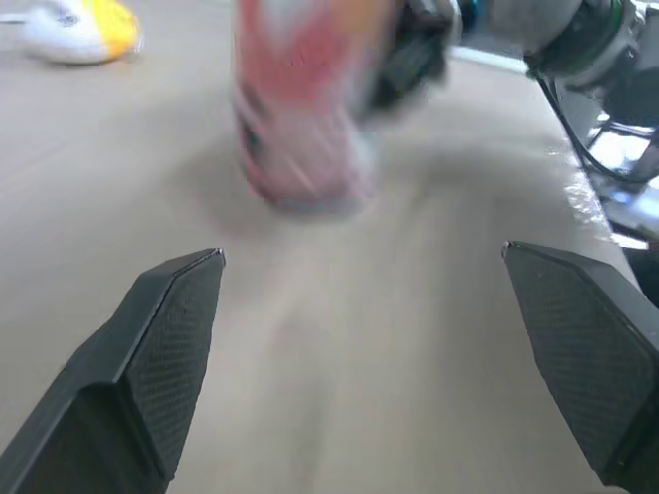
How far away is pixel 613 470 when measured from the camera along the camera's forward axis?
0.064 m

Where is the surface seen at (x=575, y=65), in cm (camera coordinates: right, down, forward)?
(17.3, -12.9, 28.3)

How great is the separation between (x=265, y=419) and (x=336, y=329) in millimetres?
51

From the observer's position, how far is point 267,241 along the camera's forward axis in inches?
8.69

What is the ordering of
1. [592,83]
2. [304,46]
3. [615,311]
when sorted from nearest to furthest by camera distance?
[615,311] < [304,46] < [592,83]

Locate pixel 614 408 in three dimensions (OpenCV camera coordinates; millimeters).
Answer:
(45, 25, 63)

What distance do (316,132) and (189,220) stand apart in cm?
9.8

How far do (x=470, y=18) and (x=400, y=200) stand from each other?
11.9 centimetres

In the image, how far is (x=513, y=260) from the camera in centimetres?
10.1

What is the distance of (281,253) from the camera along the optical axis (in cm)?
21.5

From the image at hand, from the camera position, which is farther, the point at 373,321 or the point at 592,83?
the point at 592,83

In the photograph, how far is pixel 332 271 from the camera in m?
0.209

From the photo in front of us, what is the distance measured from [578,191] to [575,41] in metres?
0.113

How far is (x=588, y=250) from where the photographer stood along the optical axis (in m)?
0.259

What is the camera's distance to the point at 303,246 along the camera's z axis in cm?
22.2

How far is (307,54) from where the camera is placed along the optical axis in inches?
5.90

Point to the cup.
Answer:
(298, 114)

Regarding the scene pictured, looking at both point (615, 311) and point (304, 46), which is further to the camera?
point (304, 46)
